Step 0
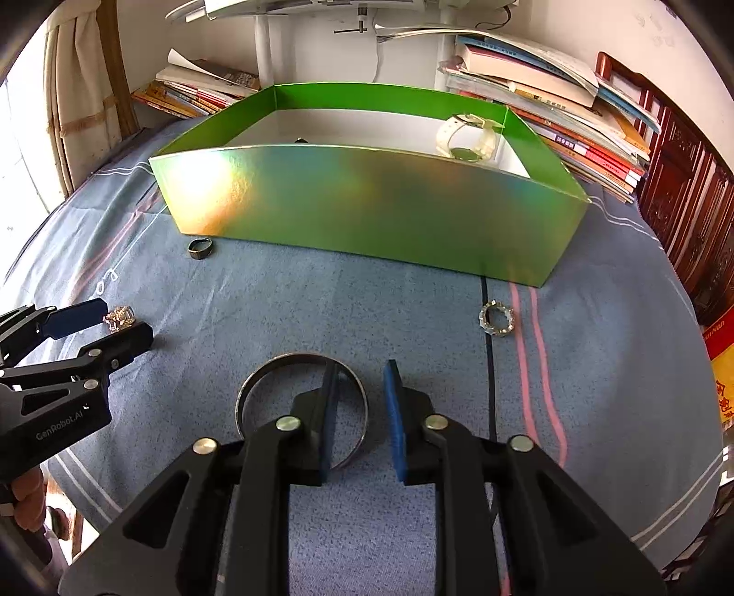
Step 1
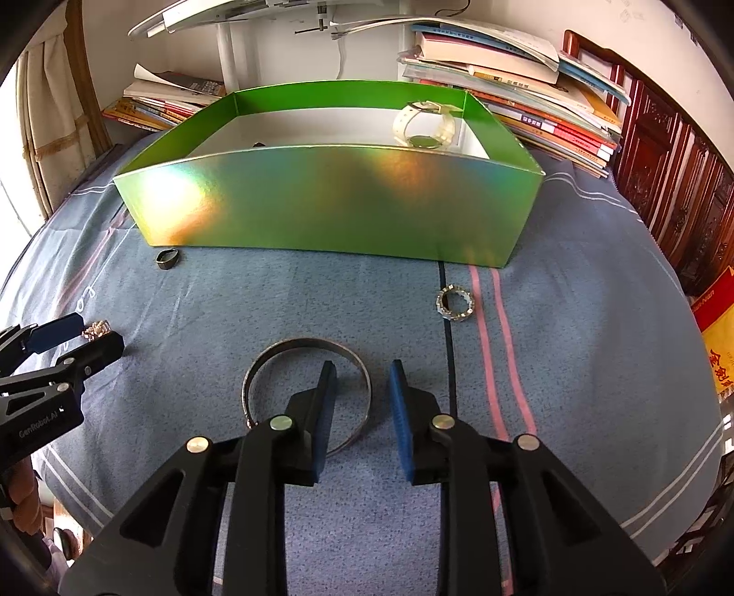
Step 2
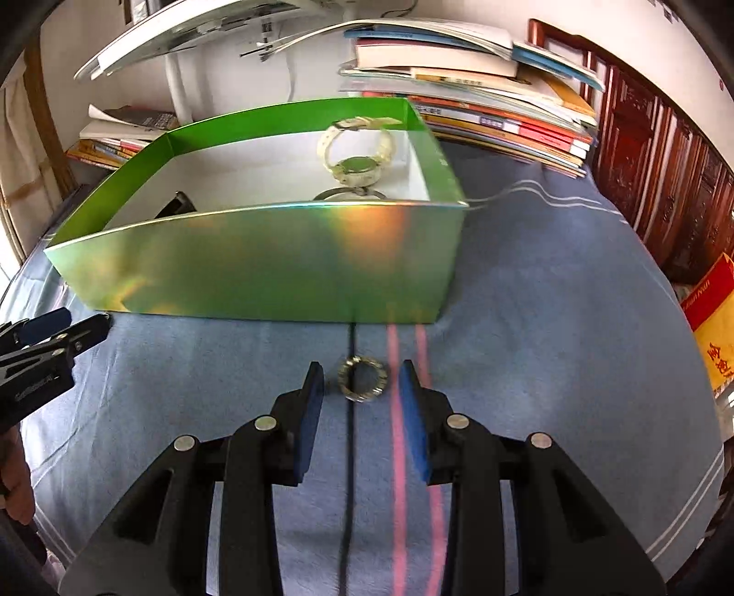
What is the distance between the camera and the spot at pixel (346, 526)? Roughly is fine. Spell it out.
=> nine centimetres
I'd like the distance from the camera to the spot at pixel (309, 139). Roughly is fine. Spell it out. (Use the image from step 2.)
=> twenty-five centimetres
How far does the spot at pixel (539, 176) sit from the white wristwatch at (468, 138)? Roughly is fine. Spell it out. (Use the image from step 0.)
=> thirteen centimetres
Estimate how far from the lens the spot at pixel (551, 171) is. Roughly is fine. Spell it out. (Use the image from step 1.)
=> twenty-five centimetres
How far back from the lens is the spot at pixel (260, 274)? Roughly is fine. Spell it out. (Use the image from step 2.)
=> twelve centimetres
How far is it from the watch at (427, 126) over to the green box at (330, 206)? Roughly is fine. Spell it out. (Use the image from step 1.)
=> twenty-one centimetres
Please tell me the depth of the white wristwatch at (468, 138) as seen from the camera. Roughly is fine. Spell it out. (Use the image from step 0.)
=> twenty-six centimetres
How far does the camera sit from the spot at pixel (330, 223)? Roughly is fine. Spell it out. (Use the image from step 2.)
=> ten centimetres
